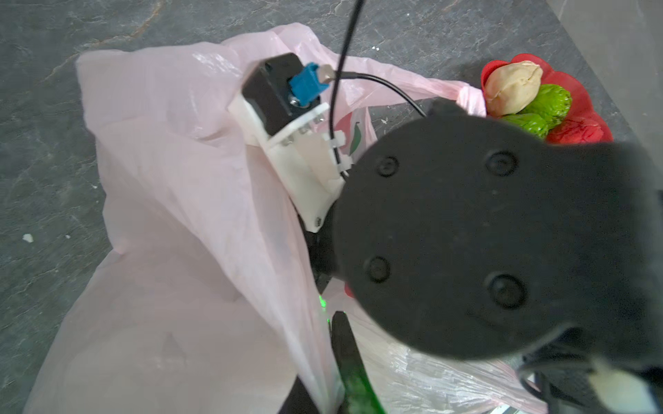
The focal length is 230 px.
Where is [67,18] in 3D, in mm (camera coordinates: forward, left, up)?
(302, 345, 216)

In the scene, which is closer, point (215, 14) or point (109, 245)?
point (109, 245)

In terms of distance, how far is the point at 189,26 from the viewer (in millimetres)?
333

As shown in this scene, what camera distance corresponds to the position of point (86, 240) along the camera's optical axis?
0.812ft

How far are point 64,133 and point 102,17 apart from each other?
163 mm

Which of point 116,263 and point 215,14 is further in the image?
point 215,14

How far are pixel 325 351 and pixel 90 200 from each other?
0.326m

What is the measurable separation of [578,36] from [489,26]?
10.92 inches

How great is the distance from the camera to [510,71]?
0.342m

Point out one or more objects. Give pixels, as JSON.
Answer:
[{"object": "pale-pink plastic bag", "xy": [171, 180]}]

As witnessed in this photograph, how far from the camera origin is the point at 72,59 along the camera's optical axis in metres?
0.290

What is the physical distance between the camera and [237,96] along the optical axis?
0.117 meters

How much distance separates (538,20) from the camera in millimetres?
506

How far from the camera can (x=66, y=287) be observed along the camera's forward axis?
0.235 m

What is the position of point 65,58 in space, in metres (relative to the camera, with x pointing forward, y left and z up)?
(0.289, 0.333, 0.161)

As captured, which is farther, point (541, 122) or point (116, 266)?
point (541, 122)

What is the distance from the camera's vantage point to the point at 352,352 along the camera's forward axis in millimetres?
74

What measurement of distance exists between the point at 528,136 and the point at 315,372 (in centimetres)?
7.9
